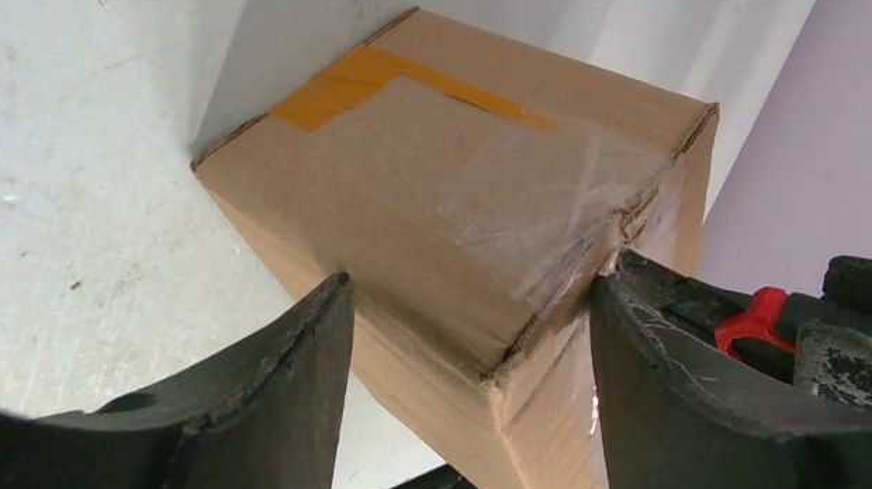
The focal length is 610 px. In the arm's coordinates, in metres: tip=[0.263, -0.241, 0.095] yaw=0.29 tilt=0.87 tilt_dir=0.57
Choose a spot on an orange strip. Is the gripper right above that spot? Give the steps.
Orange strip: pixel (352, 80)
Spot straight below the gripper: (472, 288)
Offset right in the picture: about 0.027 m (measured parallel to the ground, though from here the point appears left of the landing spot)
Offset up in the picture: about 0.021 m
Picture right, in the arm's axes = (cos(yaw), sin(yaw)) = (cos(0.29), sin(0.29)) = (0.958, 0.286)
Picture up, in the arm's axes = (-sin(yaw), cos(yaw)) = (-0.286, 0.958)
Move = offset right * picture right + offset up * picture up = 0.027 * (0.958, 0.286) + 0.021 * (-0.286, 0.958) = (0.020, 0.028) m
New position = tip + move = (0.263, -0.241) + (0.020, 0.028) = (0.283, -0.213) m
Length of the move = sqrt(0.020^2 + 0.028^2) = 0.034 m
Lined up (within 0.02 m)? 0.034 >= 0.02, so no
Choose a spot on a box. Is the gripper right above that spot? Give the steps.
Box: pixel (454, 173)
Spot straight below the gripper: (472, 288)
Offset right in the picture: about 0.015 m (measured parallel to the ground, though from here the point appears left of the landing spot)
Offset up in the picture: about 0.018 m
Picture right, in the arm's axes = (cos(yaw), sin(yaw)) = (cos(0.29), sin(0.29)) = (0.958, 0.286)
Picture up, in the arm's axes = (-sin(yaw), cos(yaw)) = (-0.286, 0.958)
Move = offset right * picture right + offset up * picture up = 0.015 * (0.958, 0.286) + 0.018 * (-0.286, 0.958) = (0.009, 0.022) m
New position = tip + move = (0.263, -0.241) + (0.009, 0.022) = (0.272, -0.219) m
Length of the move = sqrt(0.009^2 + 0.022^2) = 0.024 m
Lined up (within 0.02 m)? 0.024 >= 0.02, so no
